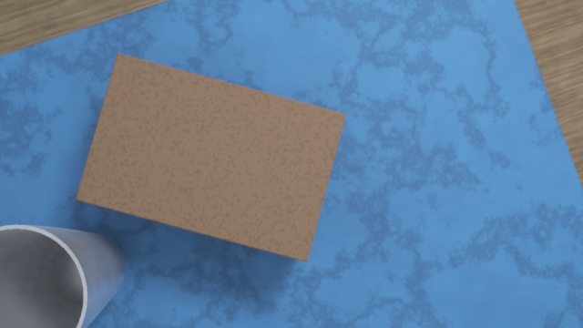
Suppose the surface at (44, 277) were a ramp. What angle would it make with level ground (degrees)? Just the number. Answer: 83
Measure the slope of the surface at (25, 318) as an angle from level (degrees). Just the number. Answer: 84
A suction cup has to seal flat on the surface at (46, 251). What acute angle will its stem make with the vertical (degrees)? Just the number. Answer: 83
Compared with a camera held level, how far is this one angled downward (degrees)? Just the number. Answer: 87
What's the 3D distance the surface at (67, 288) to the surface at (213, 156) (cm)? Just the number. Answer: 18.9
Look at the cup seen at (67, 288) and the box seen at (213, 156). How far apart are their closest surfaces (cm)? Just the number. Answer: 2.2
